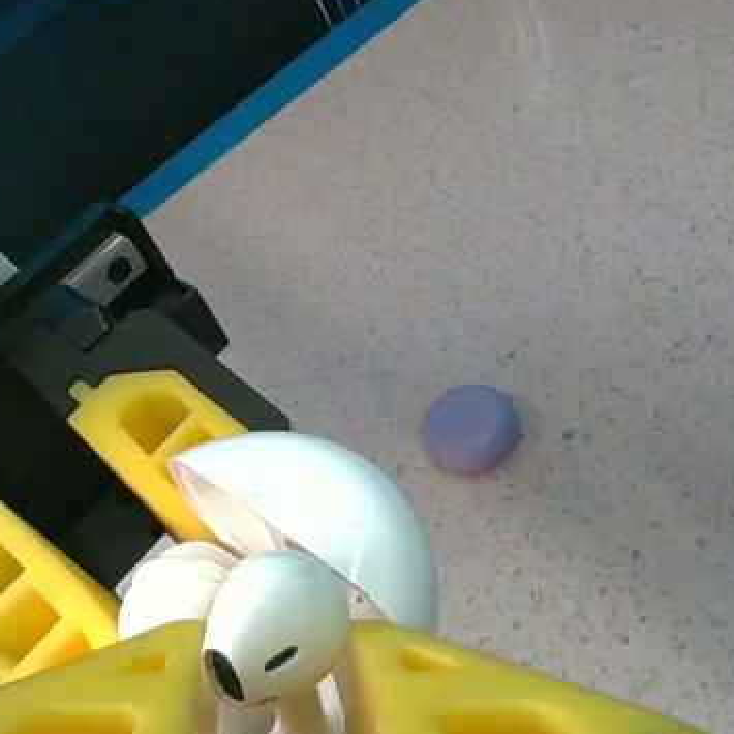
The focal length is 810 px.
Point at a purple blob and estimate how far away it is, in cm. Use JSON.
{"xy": [468, 429], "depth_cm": 41.6}
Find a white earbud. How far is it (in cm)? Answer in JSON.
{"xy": [280, 621], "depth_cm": 7.9}
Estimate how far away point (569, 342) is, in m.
0.444
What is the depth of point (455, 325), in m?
0.490
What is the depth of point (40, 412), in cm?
16.0
